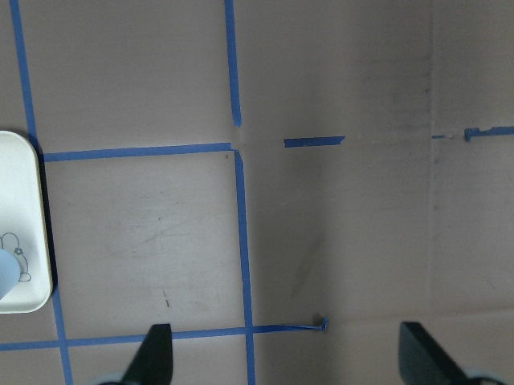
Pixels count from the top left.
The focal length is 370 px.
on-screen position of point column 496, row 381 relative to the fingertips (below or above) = below
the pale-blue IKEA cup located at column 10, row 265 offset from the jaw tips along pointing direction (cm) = 28
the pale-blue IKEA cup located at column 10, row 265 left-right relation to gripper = left
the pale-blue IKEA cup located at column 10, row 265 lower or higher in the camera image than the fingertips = higher
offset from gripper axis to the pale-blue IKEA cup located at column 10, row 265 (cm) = left: 31, down: 6
